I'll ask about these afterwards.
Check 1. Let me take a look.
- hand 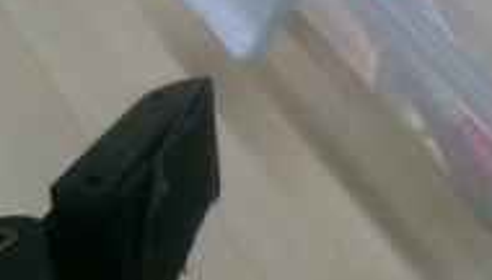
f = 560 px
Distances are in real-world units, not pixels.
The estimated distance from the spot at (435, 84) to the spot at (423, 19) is 0.03 m.
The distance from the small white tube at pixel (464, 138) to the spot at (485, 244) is 0.04 m.
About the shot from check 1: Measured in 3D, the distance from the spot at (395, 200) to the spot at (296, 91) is 0.06 m.
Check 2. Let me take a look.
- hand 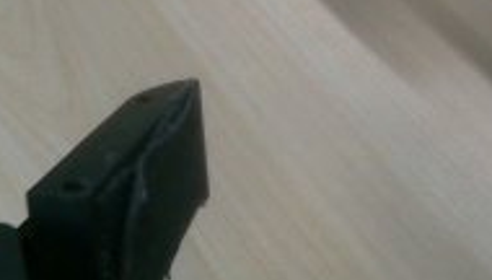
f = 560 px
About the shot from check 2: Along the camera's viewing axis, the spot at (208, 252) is 0.19 m out.
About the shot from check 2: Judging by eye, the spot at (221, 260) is 0.18 m from the camera.
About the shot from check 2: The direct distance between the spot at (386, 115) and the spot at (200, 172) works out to 0.10 m.
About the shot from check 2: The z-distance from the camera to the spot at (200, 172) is 0.10 m.
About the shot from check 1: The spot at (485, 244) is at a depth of 0.22 m.
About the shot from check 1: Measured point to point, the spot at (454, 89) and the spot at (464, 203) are 0.05 m apart.
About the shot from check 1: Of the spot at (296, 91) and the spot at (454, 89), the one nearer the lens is the spot at (454, 89).
